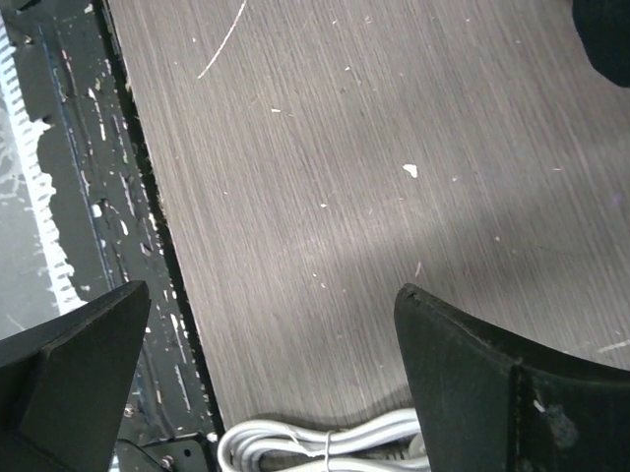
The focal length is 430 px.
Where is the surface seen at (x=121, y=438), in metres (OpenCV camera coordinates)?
(-0.164, 0.172, 0.344)

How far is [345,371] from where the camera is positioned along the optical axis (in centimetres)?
29.8

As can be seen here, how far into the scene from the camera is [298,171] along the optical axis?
306mm

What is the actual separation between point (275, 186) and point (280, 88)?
0.071 m

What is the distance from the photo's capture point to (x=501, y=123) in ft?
0.883

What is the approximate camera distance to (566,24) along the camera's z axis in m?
0.259

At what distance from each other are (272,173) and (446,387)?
0.755 feet

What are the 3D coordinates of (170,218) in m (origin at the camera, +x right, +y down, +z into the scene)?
(-0.117, -0.014, 0.337)

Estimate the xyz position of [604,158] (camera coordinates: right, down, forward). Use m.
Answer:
(0.163, -0.044, 0.255)

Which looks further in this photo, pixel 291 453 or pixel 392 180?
pixel 291 453

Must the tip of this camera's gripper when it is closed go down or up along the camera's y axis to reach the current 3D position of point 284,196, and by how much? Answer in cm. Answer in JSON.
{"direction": "up", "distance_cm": 4.9}

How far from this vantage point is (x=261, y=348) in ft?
1.036

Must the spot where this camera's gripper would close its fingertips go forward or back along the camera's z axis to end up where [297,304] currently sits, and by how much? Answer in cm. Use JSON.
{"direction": "forward", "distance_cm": 15.9}

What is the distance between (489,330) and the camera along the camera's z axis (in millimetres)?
101

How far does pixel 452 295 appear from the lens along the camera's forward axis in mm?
279

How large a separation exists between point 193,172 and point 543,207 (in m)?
0.243

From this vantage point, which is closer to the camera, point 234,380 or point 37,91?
point 234,380

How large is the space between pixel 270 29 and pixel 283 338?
0.227 metres

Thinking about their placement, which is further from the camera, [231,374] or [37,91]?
[37,91]

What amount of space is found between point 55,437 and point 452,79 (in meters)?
0.277

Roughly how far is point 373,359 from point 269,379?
0.263 feet

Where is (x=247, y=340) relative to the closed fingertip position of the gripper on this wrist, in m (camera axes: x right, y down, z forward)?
(-0.035, 0.060, 0.171)

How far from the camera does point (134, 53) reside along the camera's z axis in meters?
0.345

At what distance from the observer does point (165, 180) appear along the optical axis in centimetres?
33.7

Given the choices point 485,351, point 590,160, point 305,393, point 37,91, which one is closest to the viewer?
point 485,351

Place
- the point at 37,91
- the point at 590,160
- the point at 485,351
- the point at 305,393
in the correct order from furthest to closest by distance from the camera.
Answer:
the point at 37,91 > the point at 305,393 > the point at 590,160 > the point at 485,351

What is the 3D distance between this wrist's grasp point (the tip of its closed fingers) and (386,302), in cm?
15.7
